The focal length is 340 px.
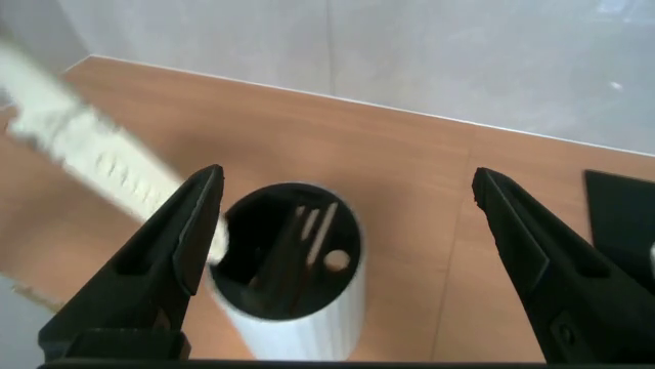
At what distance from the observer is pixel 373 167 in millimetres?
665

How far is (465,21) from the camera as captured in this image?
0.56 meters

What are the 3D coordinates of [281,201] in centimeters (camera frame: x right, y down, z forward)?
(-4.6, 1.7, 34.4)

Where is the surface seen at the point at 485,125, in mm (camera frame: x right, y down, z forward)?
(336, -126, 701)

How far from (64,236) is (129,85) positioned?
49.1 centimetres

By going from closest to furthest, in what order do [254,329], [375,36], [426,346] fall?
[254,329] → [426,346] → [375,36]

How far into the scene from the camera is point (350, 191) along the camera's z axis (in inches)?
24.69

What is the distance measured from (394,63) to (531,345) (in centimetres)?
52.6

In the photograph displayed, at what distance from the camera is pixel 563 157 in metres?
0.63

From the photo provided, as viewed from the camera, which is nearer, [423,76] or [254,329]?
[254,329]

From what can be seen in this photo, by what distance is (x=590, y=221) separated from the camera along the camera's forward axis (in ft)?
1.79

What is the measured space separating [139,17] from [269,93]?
0.38 meters

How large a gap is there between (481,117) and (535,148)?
0.385 feet

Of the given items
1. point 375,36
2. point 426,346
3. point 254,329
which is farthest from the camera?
point 375,36

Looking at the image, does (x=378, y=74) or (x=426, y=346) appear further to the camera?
(x=378, y=74)

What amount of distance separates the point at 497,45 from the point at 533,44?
0.05 m

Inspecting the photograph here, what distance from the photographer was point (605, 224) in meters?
0.54

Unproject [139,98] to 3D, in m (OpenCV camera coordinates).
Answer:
(-0.499, -0.232, 0.887)

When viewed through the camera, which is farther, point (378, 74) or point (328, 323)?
point (378, 74)

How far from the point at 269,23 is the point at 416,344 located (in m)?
0.66

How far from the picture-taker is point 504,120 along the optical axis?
0.67 meters

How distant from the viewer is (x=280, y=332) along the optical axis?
0.28m

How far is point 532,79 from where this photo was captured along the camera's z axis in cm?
59.1
